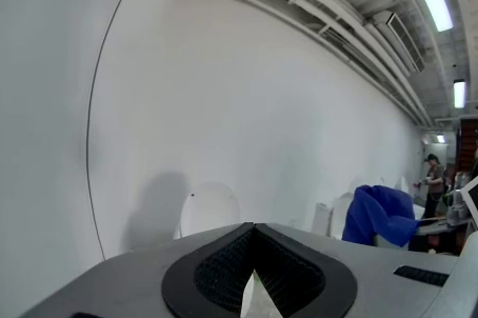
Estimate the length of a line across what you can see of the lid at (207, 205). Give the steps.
True span ~ 35.6 cm
Edges: (181, 212), (236, 199)
Apparent span = sqrt((236 - 181)**2 + (212 - 199)**2) = 57 px
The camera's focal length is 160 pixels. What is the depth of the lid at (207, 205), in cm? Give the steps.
Distance from the camera = focal length * true span / apparent span = 160 * 35.6 / 57 = 99.9 cm
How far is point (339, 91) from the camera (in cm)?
180.6
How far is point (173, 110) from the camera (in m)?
1.11
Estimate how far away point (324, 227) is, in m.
1.28
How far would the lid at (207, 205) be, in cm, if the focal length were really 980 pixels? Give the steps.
Distance from the camera = focal length * true span / apparent span = 980 * 35.6 / 57 = 612.1 cm
